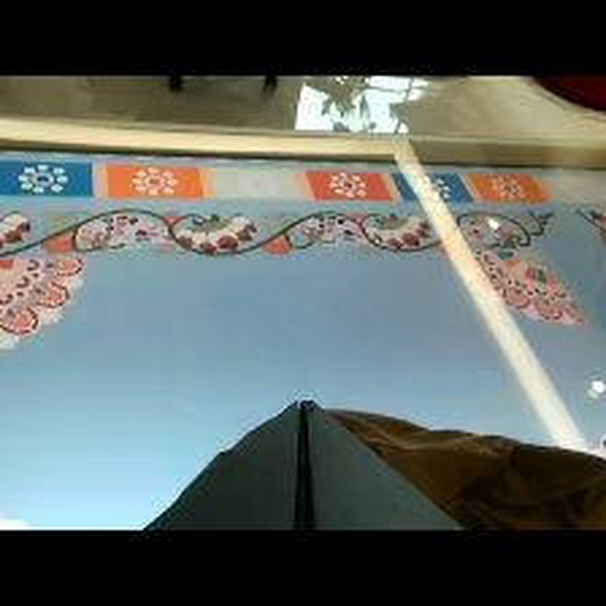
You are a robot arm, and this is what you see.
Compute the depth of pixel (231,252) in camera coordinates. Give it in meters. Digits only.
0.821

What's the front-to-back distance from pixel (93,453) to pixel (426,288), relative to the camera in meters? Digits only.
0.226

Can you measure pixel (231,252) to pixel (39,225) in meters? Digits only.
0.241

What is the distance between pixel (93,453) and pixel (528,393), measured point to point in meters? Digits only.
0.463

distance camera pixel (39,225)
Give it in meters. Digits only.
0.808

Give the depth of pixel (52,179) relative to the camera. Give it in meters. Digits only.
0.878

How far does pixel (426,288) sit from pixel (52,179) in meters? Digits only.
0.517

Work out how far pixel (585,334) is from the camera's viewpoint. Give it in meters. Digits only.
0.798

